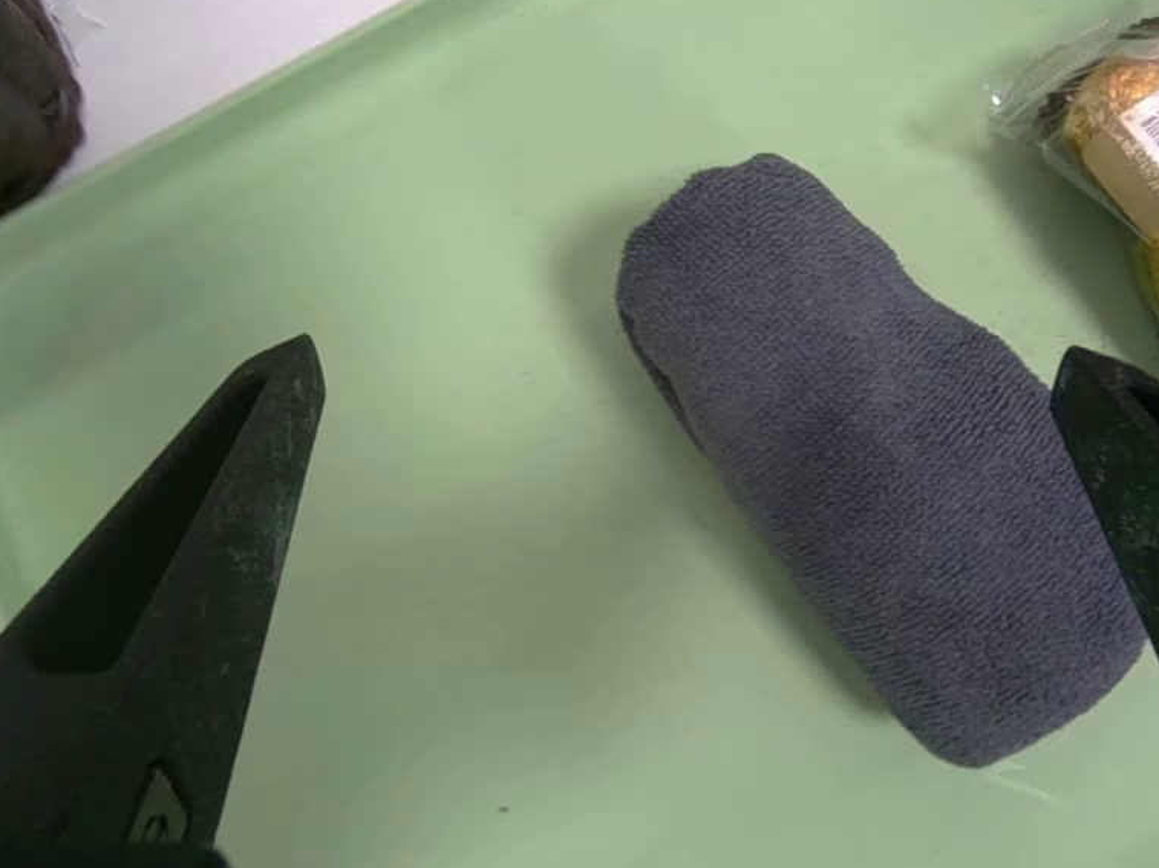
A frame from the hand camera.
> Next: overall length of the rolled grey terry cloth. [inches] Just the number.
4.7
> In the real world, how wide is the rolled grey terry cloth, in inches? Just the number.
2.3
> what depth is the rolled grey terry cloth at
[inches] Just the number.
7.0
